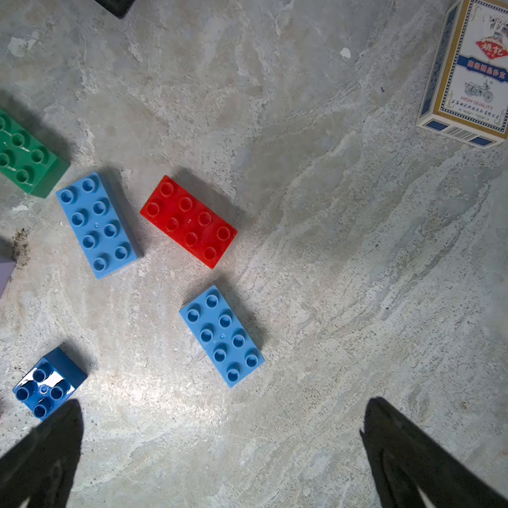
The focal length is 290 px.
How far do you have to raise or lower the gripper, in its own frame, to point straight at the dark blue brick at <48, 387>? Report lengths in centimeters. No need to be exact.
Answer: Down 8 centimeters
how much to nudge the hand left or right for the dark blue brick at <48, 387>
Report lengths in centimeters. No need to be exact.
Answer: Left 12 centimeters
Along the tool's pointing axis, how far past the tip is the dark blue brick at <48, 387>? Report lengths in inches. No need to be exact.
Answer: Approximately 3 inches
